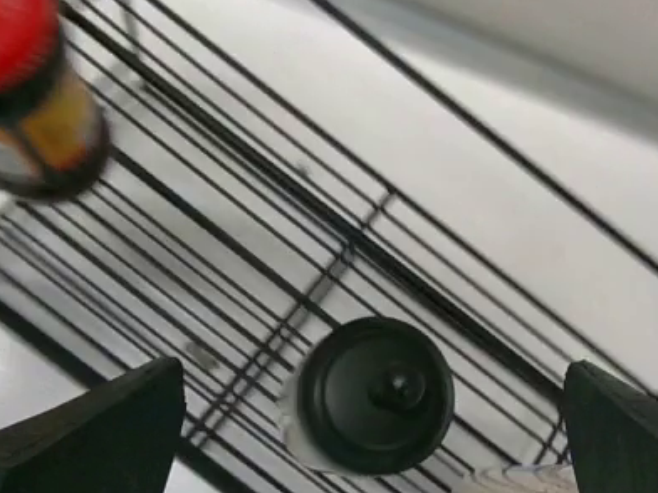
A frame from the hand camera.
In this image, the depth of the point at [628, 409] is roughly 10.3 centimeters.
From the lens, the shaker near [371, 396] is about 24.2 centimeters away.
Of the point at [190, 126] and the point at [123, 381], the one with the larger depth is the point at [190, 126].
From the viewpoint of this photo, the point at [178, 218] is 51.7 centimeters away.
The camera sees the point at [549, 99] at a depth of 59.6 centimeters.
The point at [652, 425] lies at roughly 9.6 centimeters from the camera.
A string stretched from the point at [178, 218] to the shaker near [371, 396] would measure 31.3 centimeters.
